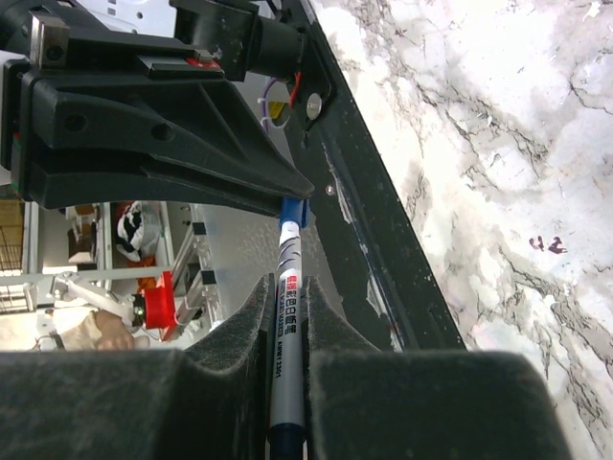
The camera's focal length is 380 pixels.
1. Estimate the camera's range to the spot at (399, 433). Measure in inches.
Around 1.2 in.
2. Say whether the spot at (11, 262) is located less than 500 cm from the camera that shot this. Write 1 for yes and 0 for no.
1
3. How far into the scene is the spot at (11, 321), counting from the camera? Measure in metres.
Maybe 1.981 m.
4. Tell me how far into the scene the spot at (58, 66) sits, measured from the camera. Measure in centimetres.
13.9 cm.
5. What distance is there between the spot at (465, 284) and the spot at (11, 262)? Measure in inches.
Roughly 88.9 in.
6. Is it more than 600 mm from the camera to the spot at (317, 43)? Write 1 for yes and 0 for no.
0
